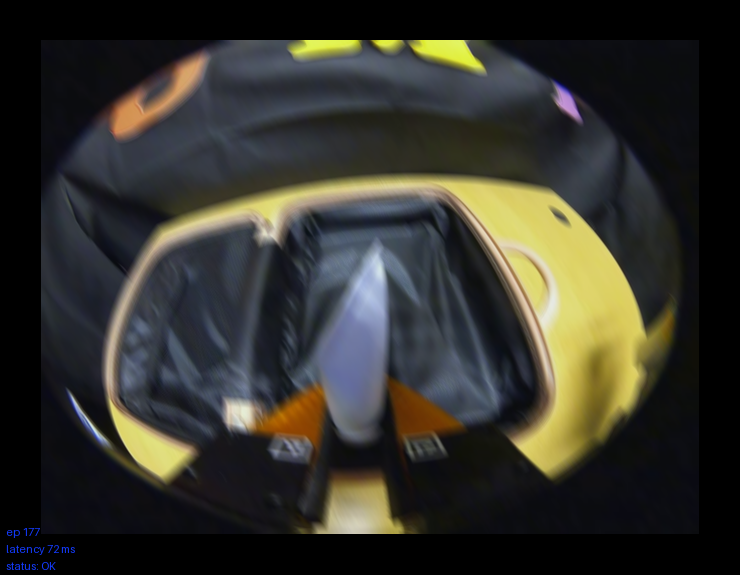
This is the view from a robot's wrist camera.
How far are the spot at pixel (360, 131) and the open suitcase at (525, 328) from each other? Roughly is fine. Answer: 38 cm.
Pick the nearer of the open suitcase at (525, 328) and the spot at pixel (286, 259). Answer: The open suitcase at (525, 328).
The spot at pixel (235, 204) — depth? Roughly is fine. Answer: 35 cm.
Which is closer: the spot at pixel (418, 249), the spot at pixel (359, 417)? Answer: The spot at pixel (359, 417).
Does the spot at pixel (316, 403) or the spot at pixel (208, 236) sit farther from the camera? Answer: The spot at pixel (208, 236).
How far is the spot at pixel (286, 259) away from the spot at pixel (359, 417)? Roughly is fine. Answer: 17 cm.
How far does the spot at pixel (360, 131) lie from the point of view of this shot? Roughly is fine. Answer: 28 cm.
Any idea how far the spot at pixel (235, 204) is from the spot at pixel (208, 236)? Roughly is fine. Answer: 18 cm.
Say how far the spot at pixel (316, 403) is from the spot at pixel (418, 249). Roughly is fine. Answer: 21 cm.
